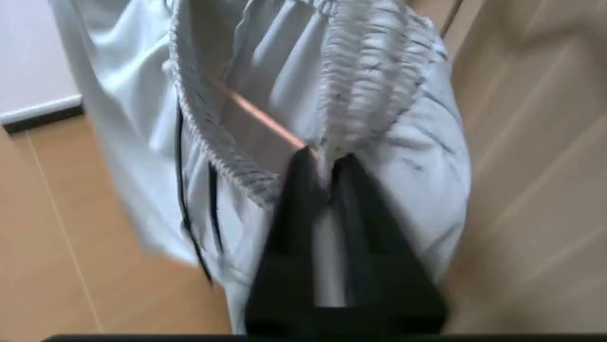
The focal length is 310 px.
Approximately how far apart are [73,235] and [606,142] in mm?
1548

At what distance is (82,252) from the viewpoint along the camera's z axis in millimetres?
1145

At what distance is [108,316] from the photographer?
1.02 meters

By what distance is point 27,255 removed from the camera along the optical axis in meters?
1.12

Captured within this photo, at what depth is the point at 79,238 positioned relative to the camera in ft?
3.85

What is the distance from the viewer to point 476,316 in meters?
0.79

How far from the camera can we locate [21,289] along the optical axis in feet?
3.43

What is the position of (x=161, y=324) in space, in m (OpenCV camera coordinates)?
(-0.461, 0.503, 1.006)

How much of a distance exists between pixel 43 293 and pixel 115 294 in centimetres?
24.2

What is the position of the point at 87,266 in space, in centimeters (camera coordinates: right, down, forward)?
(-78.3, 34.7, 111.4)

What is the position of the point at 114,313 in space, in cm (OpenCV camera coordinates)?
(-63.2, 48.0, 102.7)

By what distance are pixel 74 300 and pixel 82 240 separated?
227 millimetres

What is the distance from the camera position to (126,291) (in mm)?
1067

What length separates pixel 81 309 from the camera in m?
1.03

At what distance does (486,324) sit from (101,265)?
1.25m

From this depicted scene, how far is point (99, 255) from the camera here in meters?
1.14

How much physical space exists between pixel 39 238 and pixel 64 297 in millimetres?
282
